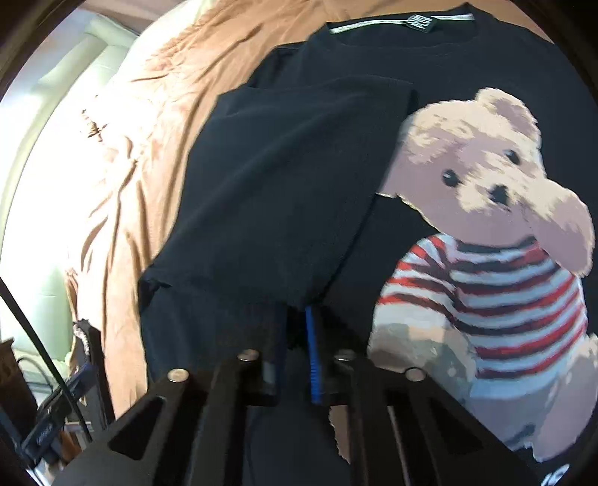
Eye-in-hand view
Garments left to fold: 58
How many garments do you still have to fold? You have told me there are 58 garments left to fold.
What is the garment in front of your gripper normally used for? It is normally worn on the upper body as clothing.
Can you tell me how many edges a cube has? A cube has 12 edges.
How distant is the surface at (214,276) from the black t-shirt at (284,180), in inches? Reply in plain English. Straight line: 3.4 inches.
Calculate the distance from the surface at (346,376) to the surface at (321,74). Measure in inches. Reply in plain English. I get 9.2 inches.
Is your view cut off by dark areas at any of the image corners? Yes, the upper corners are dark and curved, as if seen through a round wide-angle lens.
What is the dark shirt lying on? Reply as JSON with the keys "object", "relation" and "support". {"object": "dark shirt", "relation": "on", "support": "peach-coloured bedding"}
